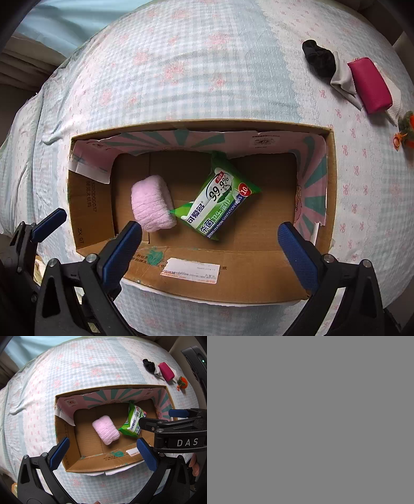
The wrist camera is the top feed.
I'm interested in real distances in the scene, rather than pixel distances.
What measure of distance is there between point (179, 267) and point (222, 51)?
1.130ft

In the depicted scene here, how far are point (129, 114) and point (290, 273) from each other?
357 mm

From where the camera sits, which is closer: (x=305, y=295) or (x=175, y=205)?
(x=305, y=295)

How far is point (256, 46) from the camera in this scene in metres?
0.221

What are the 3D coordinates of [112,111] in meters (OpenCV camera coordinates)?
(-0.195, -0.120, 0.281)

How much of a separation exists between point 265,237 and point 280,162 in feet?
0.347

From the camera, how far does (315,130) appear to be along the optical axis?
0.113 m

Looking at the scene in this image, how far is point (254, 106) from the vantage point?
0.221 metres

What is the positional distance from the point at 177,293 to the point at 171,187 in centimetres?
14.9

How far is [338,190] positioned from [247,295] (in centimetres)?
19.7

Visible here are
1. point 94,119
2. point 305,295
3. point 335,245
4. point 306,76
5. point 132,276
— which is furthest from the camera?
point 94,119

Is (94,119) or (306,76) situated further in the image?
(94,119)

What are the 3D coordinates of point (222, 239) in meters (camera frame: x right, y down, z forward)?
(0.022, 0.102, 0.215)

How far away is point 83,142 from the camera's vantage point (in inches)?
7.19

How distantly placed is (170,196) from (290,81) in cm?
26.4

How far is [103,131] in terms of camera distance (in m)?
0.158

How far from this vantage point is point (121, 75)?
0.940 feet

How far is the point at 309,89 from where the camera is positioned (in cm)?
20.1

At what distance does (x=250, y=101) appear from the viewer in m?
0.222

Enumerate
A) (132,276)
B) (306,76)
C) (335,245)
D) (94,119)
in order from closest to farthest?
(132,276) < (335,245) < (306,76) < (94,119)

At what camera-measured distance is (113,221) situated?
0.246 meters

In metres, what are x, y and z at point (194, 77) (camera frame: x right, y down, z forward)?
(-0.021, -0.154, 0.244)

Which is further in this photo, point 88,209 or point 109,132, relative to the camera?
point 88,209
